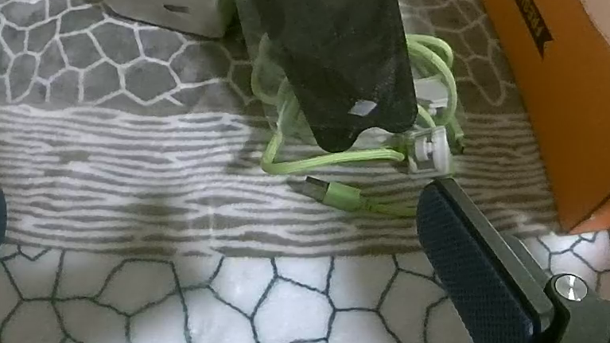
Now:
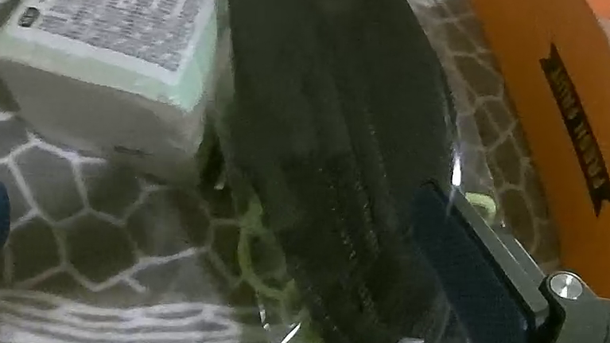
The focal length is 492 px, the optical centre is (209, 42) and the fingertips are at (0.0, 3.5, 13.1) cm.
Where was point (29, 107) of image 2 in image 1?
out of view
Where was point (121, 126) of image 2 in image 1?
out of view
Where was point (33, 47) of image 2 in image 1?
out of view
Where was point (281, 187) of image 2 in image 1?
[268, 7]
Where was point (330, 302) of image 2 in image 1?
[307, 80]
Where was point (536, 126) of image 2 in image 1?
[499, 13]
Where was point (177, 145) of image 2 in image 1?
out of view
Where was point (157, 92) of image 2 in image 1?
out of view
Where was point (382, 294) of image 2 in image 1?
[345, 76]
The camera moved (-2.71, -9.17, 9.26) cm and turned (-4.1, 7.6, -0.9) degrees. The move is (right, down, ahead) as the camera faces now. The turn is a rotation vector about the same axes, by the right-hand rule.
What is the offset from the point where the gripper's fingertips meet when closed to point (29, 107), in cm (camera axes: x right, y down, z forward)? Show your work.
In image 1: out of view, so can't triangulate
Estimated depth ≈ 21.0 cm
Right of the camera ≈ -8.1 cm
Down from the camera ≈ 2.9 cm
Offset = (right, down, depth) - fingertips = (-8.1, 2.9, 21.0) - (0.0, 3.5, 13.1) = (-8.1, -0.6, 7.9) cm
Is that point where the fingertips would close? no
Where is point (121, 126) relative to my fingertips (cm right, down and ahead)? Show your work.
In image 1: out of view, so can't triangulate
Estimated depth ≈ 19.2 cm
Right of the camera = (x - centre x) × depth / focal length = (121 - 209) × 19.2 / 492 = -3.4 cm
Down from the camera = (y - centre y) × depth / focal length = (126 - 42) × 19.2 / 492 = 3.3 cm
Offset = (right, down, depth) - fingertips = (-3.4, 3.3, 19.2) - (0.0, 3.5, 13.1) = (-3.4, -0.2, 6.1) cm
Is that point where the fingertips would close? no
